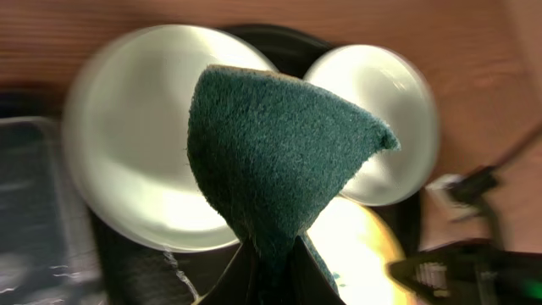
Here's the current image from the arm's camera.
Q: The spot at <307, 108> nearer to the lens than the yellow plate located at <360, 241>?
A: Yes
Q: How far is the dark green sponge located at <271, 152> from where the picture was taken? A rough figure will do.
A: 8 centimetres
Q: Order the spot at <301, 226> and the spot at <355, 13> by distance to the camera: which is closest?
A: The spot at <301, 226>
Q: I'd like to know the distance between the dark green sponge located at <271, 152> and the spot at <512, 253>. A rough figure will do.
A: 24 centimetres
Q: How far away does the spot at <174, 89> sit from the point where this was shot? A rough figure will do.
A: 24 centimetres
